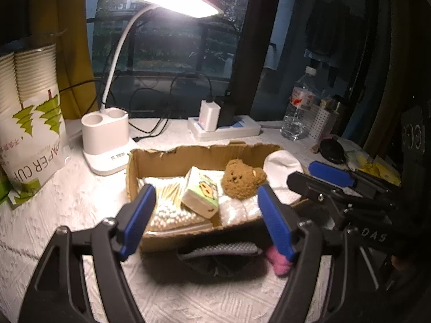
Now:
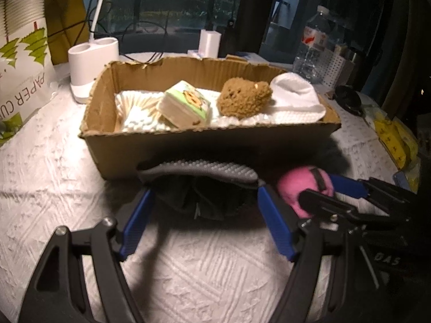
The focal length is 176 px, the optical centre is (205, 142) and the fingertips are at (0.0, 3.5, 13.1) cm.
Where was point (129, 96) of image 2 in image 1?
[151, 183]
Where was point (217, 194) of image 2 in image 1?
[230, 261]
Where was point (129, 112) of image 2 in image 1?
[157, 202]
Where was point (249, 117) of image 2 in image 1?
[248, 198]
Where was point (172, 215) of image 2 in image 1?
[197, 276]
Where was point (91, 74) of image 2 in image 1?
[105, 147]
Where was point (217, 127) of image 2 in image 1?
[233, 223]
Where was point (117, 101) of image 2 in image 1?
[140, 185]
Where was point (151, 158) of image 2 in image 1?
[186, 244]
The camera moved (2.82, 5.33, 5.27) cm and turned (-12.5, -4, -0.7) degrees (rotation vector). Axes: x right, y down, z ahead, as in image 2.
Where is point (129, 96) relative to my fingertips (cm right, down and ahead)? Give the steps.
Match in image 1: (151, 183)
Lens distortion: too large to triangulate
Depth by eye: about 17.0 cm
Right of the camera: about -8.1 cm
Down from the camera: about -4.9 cm
From the fingertips = (right, down, depth) - fingertips = (-8.1, -4.9, 17.0) - (0.0, 3.5, 13.1) = (-8.1, -8.4, 3.9) cm
Would the fingertips close on that exact spot? no
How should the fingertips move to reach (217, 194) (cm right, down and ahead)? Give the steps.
Match in image 1: (230, 261)
Lens distortion: too large to triangulate
Depth by eye: about 12.5 cm
Right of the camera = (x - centre x) * depth / focal length = (217 - 205) * 12.5 / 176 = 0.9 cm
Down from the camera = (y - centre y) * depth / focal length = (194 - 142) * 12.5 / 176 = 3.7 cm
From the fingertips = (right, down, depth) - fingertips = (0.9, 3.7, 12.5) - (0.0, 3.5, 13.1) = (0.9, 0.2, -0.6) cm
Would the fingertips close on that exact spot? yes
